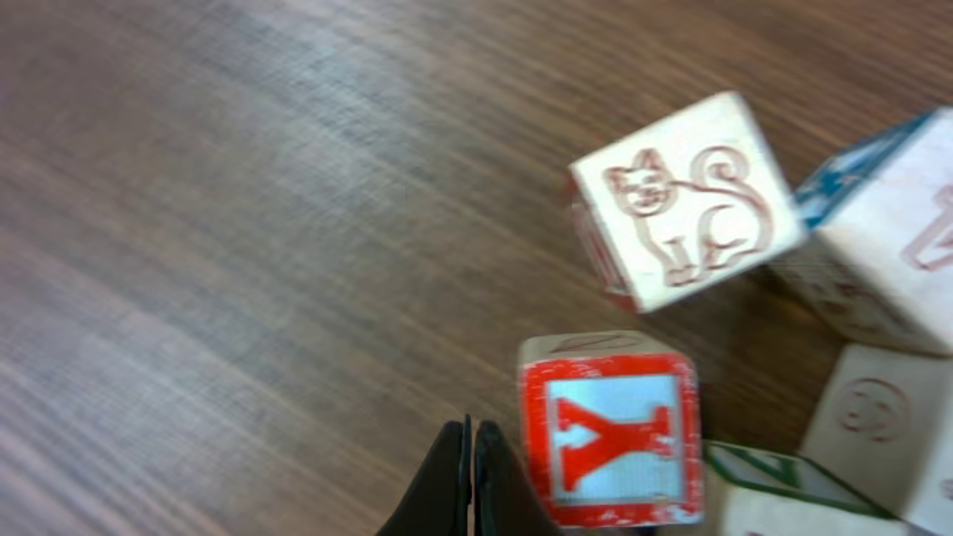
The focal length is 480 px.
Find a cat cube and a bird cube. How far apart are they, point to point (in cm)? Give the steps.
Cat cube: pixel (682, 206), depth ~ 8.3 cm
Bird cube: pixel (868, 273), depth ~ 8.0 cm
Gap across the image ~ 3.2 cm
Depth gap = 8.3 - 8.0 = 0.3 cm
Total distance = sqrt(gap across the image**2 + depth gap**2) = sqrt(3.2**2 + 0.3**2) = 3.2 cm
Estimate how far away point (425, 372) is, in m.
0.12
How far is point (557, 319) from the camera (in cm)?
11.5
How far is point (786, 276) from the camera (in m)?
0.10
